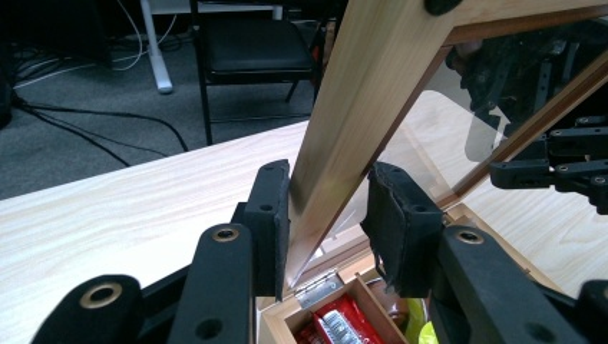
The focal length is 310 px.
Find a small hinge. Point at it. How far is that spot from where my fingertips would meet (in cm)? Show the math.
Where the fingertips would meet: at (330, 192), depth: about 11.4 cm
Small hinge: at (311, 293), depth: about 23.1 cm
Forward = object depth - fingertip depth = 23.1 - 11.4 = 11.7 cm
Right of the fingertips: about -0.4 cm
Down from the fingertips: about 8.3 cm
Distance = sqrt(forward^2 + right^2 + down^2) = sqrt(11.7^2 + (-0.4)^2 + 8.3^2) = 14.4 cm
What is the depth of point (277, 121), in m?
1.526
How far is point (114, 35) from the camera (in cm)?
175.8
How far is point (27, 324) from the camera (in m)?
0.255
